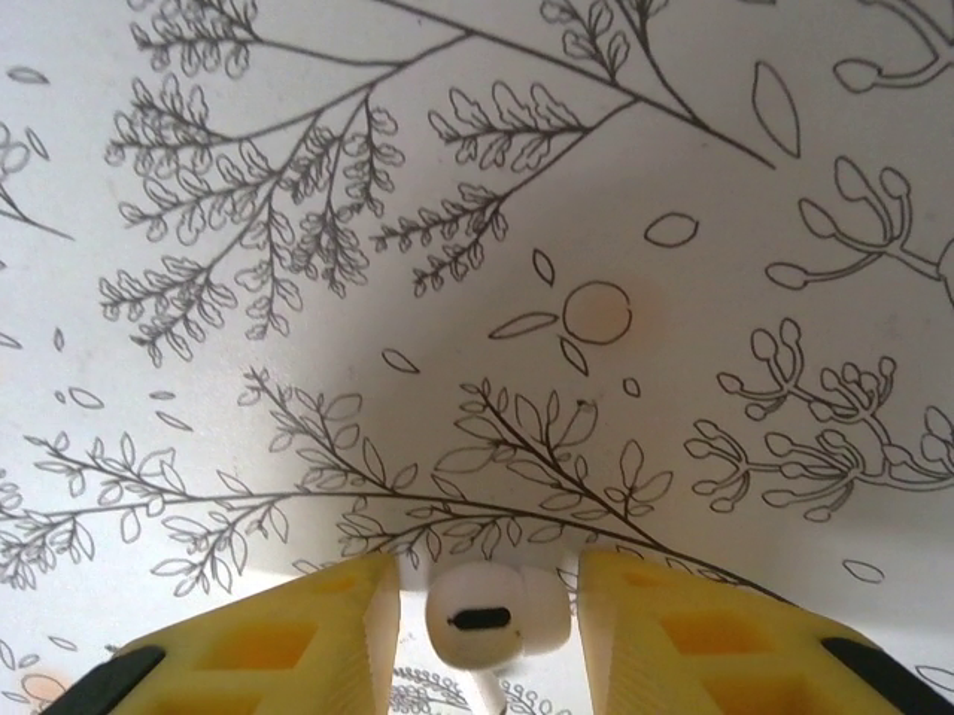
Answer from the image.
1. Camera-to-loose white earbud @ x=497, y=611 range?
around 8.6 centimeters
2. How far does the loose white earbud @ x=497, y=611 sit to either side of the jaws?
right by 0.1 centimeters
